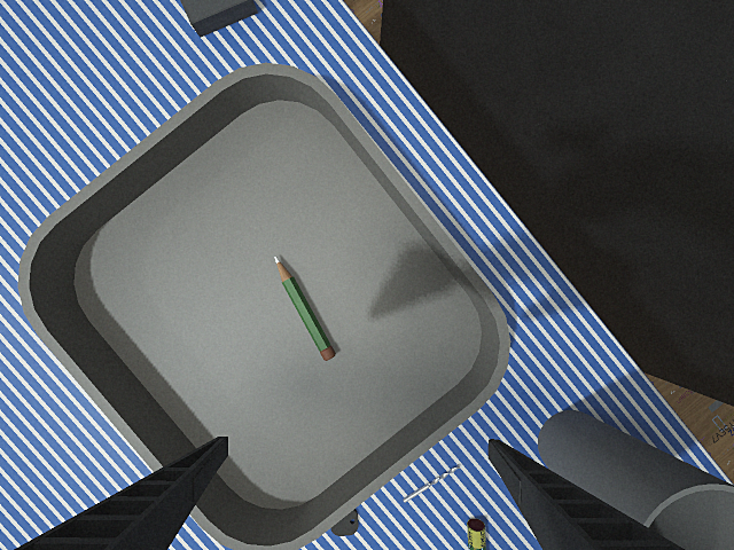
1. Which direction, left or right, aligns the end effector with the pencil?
left
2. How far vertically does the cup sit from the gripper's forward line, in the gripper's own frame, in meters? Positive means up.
-0.040
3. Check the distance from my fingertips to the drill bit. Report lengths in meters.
0.175
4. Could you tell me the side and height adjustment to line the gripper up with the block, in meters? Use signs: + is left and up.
0.108, 0.266
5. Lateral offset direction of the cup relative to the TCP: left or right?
right
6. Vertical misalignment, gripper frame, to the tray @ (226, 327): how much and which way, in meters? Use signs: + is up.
0.029
